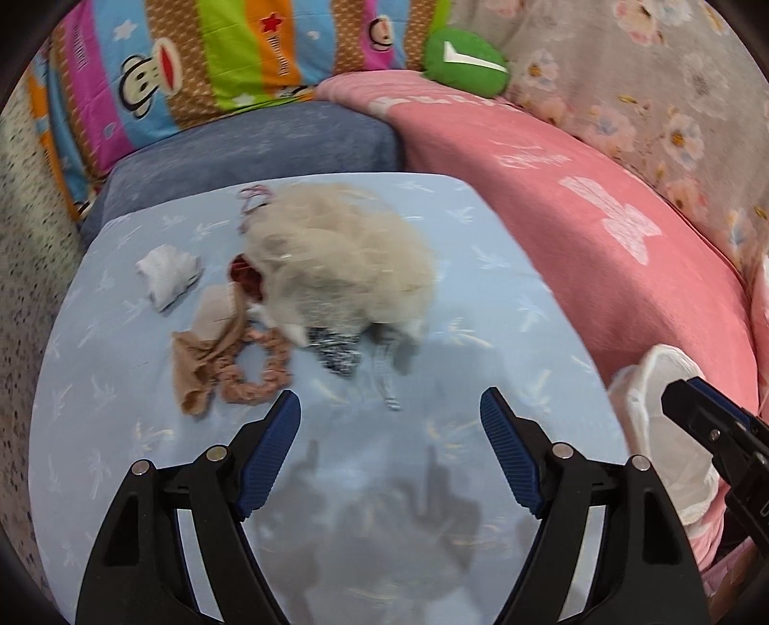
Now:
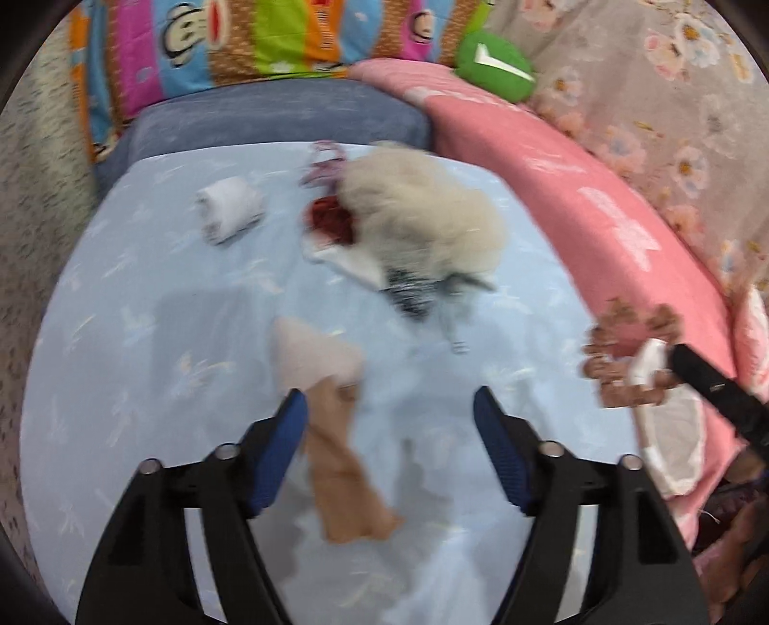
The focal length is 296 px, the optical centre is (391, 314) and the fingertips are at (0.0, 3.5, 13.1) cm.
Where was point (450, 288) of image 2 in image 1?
[380, 336]
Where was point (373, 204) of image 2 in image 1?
[275, 259]
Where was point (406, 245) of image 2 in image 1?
[324, 296]
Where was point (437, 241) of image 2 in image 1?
[351, 290]
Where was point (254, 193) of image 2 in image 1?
[186, 256]
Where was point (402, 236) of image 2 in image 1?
[318, 286]
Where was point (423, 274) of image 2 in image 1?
[340, 327]
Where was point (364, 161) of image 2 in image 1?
[270, 209]
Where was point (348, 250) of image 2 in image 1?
[267, 309]
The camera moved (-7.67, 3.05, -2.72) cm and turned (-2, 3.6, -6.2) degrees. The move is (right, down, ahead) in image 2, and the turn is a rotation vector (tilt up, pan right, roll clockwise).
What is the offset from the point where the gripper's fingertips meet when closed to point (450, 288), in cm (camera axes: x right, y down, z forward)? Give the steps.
Match in image 1: (380, 336)
Lens distortion: small
Corrected for the turn = (380, 336) rotated by (2, -3.6, 6.2) degrees = (360, 323)
Parallax in x = 360 - 450 = -90 px
Pixels from centre = 360 - 391 = -31 px
Depth = (focal length · move right - pixels from centre · move ahead) / parallax = (296 · (-7.67) - (-31) · (-2.72)) / (-90) = (-2270.32 - 84.32) / (-90) = -2354.64 / (-90) = 26.2 cm
Right of the camera = (x - centre x) · depth / focal length = (450 - 391) · 26.2 / 296 = 5.2 cm
Down from the camera = (y - centre y) · depth / focal length = (288 - 314) · 26.2 / 296 = -2.3 cm
Offset = (right, down, depth) - fingertips = (5.2, -2.3, 26.2) - (0.0, 3.5, 13.1) = (5.2, -5.8, 13.1) cm
Between the fingers? no
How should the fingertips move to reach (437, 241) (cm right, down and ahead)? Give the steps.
Match in image 1: (351, 290)
Lens distortion: small
Corrected for the turn = (351, 290) rotated by (2, -3.6, 6.2) degrees = (335, 274)
Parallax in x = 335 - 437 = -102 px
Pixels from centre = 335 - 391 = -56 px
Depth = (focal length · move right - pixels from centre · move ahead) / parallax = (296 · (-7.67) - (-56) · (-2.72)) / (-102) = (-2270.32 - 152.32) / (-102) = -2422.64 / (-102) = 23.8 cm
Right of the camera ≈ 3.8 cm
Down from the camera ≈ -6.0 cm
Offset = (right, down, depth) - fingertips = (3.8, -6.0, 23.8) - (0.0, 3.5, 13.1) = (3.8, -9.5, 10.7) cm
Between the fingers? no
